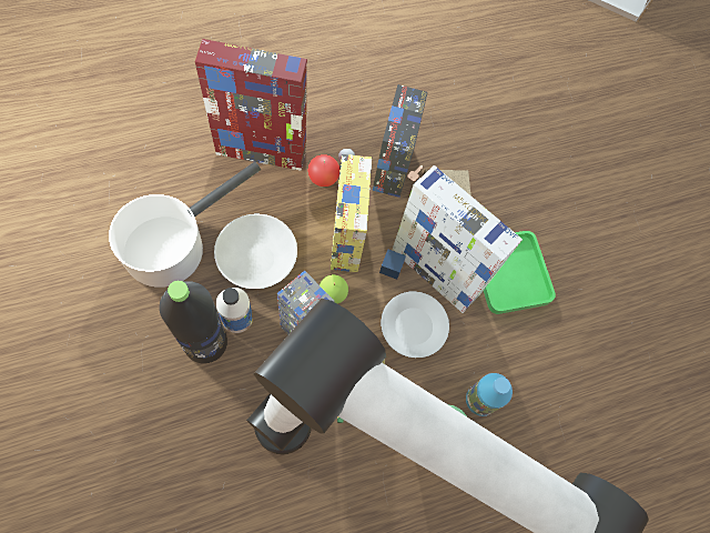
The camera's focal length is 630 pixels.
1. Does the block at pixel (392, 264) lie beyond 0.7 m of the camera? Answer in JSON.
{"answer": true}
2. depth from camera for the plate at pixel (415, 324)
Report lengths in m. Round it. Answer in JSON.
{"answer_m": 1.3}
3. does the box at pixel (399, 140) exceed 0.56 m in distance from the camera
Answer in JSON.
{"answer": true}
4. Who is nearer to the camera, the bottle at pixel (488, 394) or point (455, 161)? Answer in JSON.
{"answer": "bottle at pixel (488, 394)"}
5. What's the depth of point (503, 525) in this frame, in m? Round it. Answer in JSON.
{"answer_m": 1.2}
6. From this vantage point, how far off is point (250, 153), in m? Round it. Answer in JSON.
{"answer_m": 1.4}
7. Point (351, 150) vs point (472, 282): is the first one nearer the camera? Answer in JSON.
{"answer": false}
8. How much distance lies between the plate at pixel (415, 324) and the bottle at pixel (488, 394), point to point, in m? Round it. Answer in JSON.
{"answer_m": 0.2}
